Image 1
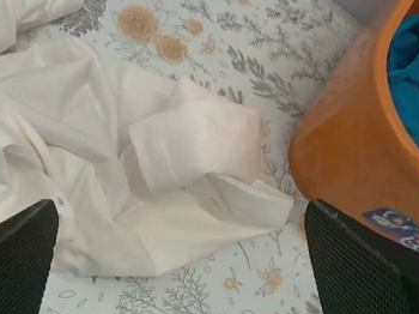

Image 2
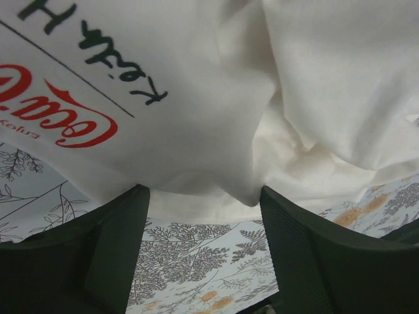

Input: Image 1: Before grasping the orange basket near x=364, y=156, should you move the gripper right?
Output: Yes
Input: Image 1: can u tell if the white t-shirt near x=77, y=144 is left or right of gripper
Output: Left
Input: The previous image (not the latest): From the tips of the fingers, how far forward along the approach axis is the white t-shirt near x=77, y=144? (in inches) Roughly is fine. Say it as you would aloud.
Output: Six inches
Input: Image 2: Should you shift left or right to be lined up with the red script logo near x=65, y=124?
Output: Left
